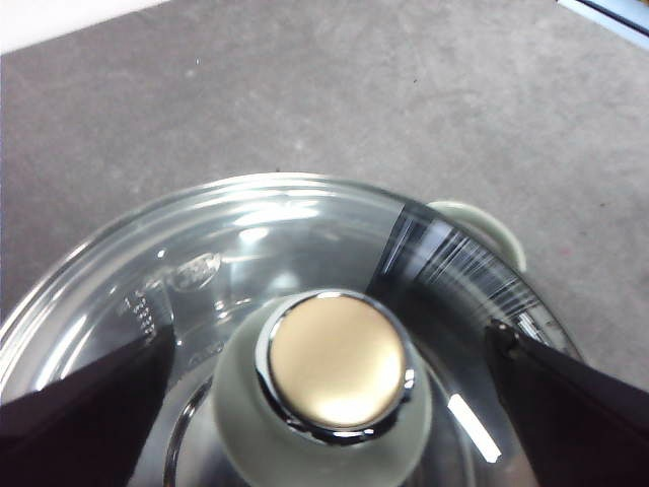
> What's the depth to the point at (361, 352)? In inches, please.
About 5.4 in
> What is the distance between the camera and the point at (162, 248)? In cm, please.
About 21.4 cm
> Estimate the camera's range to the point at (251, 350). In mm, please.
About 156 mm
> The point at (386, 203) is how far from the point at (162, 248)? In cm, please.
About 11.6 cm
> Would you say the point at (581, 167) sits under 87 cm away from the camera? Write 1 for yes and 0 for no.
1
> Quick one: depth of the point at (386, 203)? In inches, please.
About 9.8 in
